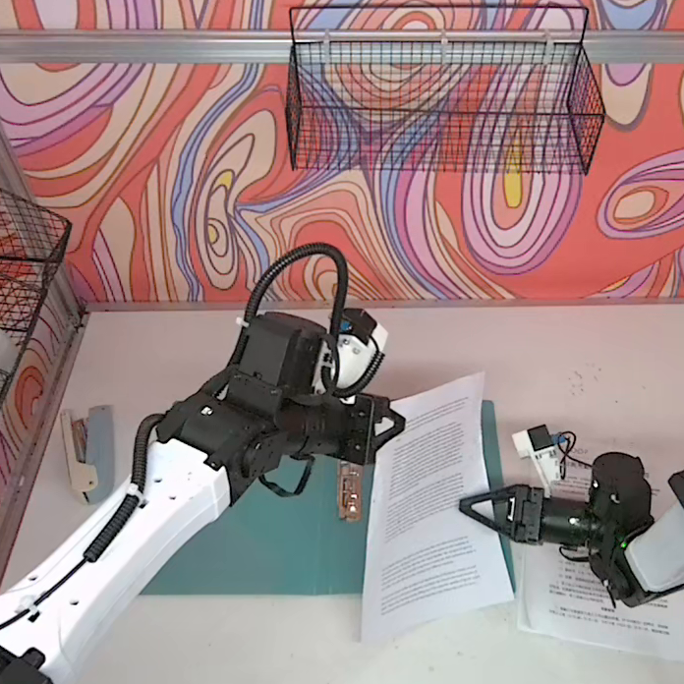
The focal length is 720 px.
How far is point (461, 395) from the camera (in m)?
0.889
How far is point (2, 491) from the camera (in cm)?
105.3
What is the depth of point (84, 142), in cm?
104.2
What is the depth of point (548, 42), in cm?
90.6
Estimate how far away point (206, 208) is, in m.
1.135
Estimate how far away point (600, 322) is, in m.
1.266
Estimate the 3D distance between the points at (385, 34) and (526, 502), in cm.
62.0
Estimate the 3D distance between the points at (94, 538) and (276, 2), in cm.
72.2
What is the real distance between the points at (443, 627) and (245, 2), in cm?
81.9
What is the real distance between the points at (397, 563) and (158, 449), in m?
0.404
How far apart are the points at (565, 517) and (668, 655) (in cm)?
21.0
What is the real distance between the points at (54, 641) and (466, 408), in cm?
56.7
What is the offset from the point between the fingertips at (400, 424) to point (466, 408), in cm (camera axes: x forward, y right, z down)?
11.4, 8.4, -1.2
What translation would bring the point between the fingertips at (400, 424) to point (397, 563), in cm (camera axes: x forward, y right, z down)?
7.3, -0.2, 17.1
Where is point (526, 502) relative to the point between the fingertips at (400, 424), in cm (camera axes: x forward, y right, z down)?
7.8, 15.1, 9.9
